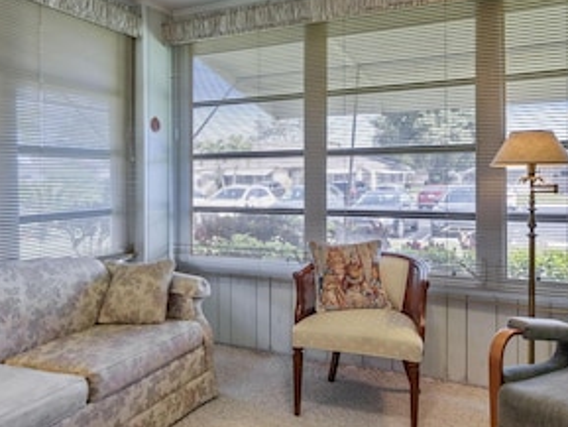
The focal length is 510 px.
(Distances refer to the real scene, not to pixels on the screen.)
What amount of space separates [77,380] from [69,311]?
72 centimetres

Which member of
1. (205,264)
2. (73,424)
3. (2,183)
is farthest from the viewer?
(205,264)

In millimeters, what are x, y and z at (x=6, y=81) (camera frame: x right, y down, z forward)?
(-1579, -758, 2876)

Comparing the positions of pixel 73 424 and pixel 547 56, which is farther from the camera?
pixel 547 56

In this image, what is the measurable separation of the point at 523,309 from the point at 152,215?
2.56 metres

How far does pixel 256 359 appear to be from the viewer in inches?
140

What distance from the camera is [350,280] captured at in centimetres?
300

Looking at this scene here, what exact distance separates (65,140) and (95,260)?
0.82 m

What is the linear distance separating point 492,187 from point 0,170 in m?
2.83

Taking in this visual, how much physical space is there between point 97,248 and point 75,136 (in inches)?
30.4

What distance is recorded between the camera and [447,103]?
3126 millimetres

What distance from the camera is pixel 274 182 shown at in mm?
3704

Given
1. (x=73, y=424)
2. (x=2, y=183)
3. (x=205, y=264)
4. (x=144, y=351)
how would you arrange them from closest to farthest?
1. (x=73, y=424)
2. (x=144, y=351)
3. (x=2, y=183)
4. (x=205, y=264)

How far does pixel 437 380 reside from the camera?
3162 millimetres

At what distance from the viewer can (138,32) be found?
3.65m

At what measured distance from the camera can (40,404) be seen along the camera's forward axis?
191cm

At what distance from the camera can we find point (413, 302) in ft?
9.17

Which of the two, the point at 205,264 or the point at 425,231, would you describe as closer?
the point at 425,231

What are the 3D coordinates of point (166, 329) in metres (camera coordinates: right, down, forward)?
(-0.61, 0.60, 2.69)

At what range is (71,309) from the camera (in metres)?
2.75

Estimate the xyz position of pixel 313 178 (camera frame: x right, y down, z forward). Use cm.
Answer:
(21, -26, 355)

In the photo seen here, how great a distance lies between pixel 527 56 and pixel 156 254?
2826 mm

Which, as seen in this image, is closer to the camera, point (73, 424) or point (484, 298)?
point (73, 424)
